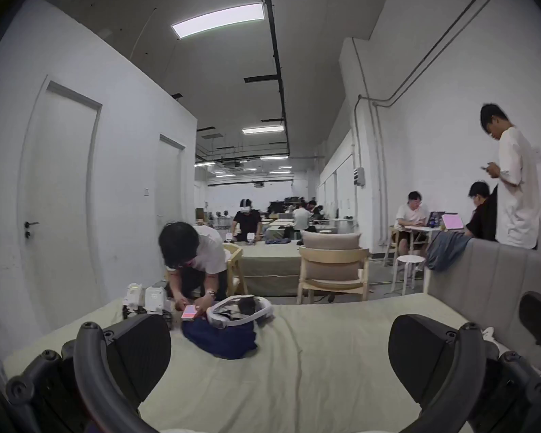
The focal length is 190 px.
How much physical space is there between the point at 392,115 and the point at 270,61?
3.656 meters

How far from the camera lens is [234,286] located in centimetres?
134.4

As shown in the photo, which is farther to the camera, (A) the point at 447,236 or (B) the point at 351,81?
(B) the point at 351,81

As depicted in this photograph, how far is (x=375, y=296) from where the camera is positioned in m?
1.811

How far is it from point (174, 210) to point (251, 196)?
4.893m

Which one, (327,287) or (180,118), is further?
(180,118)

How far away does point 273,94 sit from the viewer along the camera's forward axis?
619.9cm

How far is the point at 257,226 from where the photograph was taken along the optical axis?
129.74 inches

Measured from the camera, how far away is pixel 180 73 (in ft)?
14.375

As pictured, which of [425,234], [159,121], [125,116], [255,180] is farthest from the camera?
[255,180]

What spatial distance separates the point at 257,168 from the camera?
7876mm

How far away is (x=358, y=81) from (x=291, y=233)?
161.52 inches

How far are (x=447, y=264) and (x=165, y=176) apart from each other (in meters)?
3.527

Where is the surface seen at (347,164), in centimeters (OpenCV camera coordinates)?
(203.4, -141.0, 479.3)

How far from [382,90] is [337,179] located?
3.264m

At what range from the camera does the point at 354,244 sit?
119.8 cm

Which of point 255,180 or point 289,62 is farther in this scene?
point 255,180

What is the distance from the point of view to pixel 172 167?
308.7 centimetres

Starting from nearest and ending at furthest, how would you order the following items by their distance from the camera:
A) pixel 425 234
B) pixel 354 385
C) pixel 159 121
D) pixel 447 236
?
1. pixel 354 385
2. pixel 447 236
3. pixel 425 234
4. pixel 159 121

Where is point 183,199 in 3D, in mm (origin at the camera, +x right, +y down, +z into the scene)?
(-1618, -332, 3374)

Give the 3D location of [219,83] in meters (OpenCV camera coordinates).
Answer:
(-1.697, -4.358, 5.277)

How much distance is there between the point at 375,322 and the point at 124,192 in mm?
2671

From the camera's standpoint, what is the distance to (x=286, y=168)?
25.510ft
